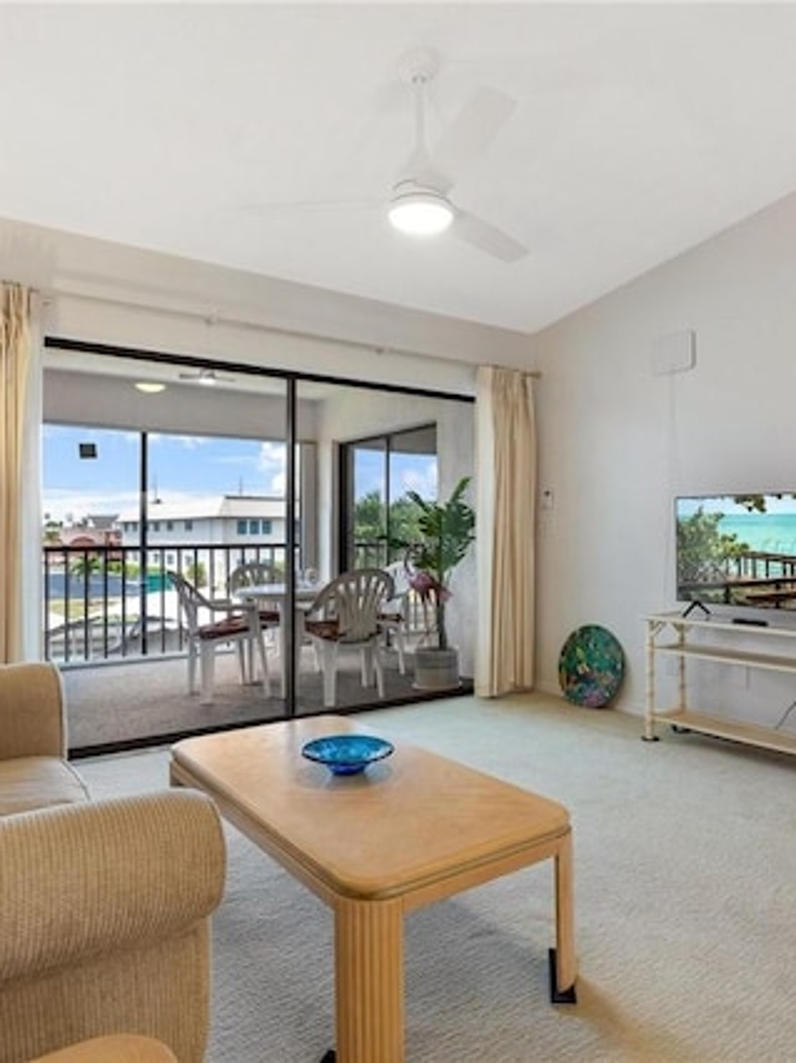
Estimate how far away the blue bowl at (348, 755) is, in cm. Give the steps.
Edges: (302, 756), (394, 748)
Real span ≈ 27.2 cm
Span in pixels = sqrt((394 - 302)^2 + (756 - 748)^2) = 92 px
Focal length ≈ 720 px
Distance from the camera = focal length * real span / span in pixels = 720 * 27.2 / 92 = 212.9 cm
